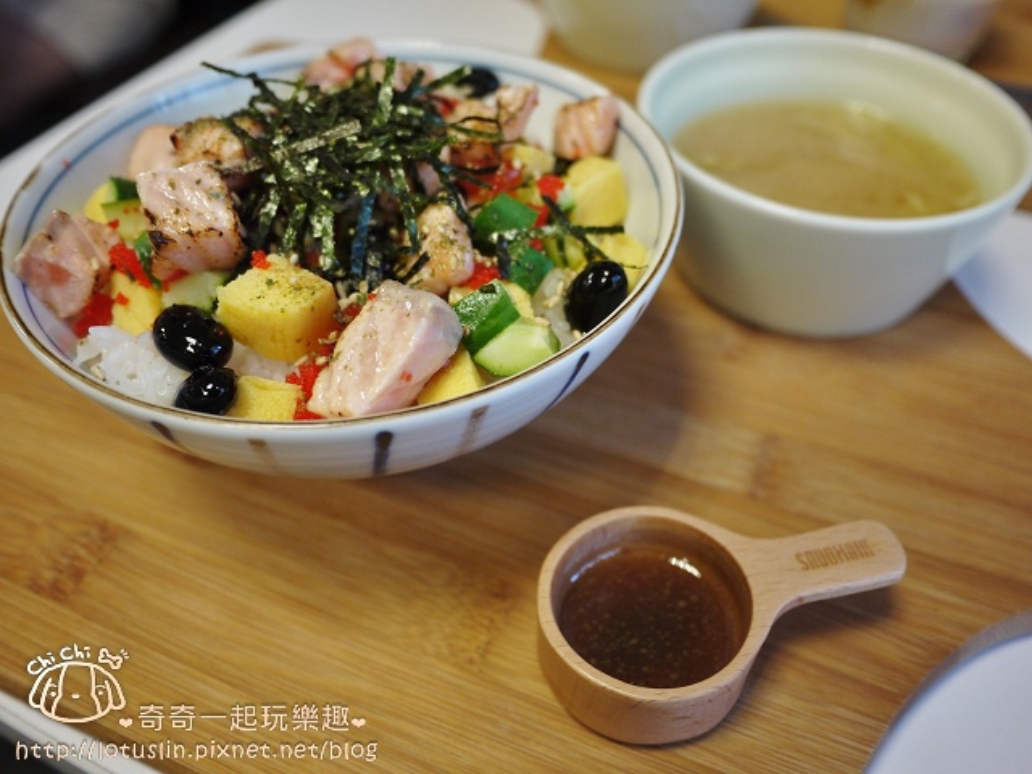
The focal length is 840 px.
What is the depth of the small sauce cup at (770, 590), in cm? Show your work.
Opposite edges: (547, 552), (902, 578)
True size ≈ 9.8 cm
Size in pixels = √((902 − 547)² + (578 − 552)²) = 356 px
Depth = focal length × true size / size in pixels = 840 × 9.8 / 356 = 23.1 cm
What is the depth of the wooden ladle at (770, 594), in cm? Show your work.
Opposite edges: (543, 560), (898, 580)
True size ≈ 9.8 cm
Size in pixels = √((898 − 543)² + (580 − 560)²) = 356 px
Depth = focal length × true size / size in pixels = 840 × 9.8 / 356 = 23.1 cm
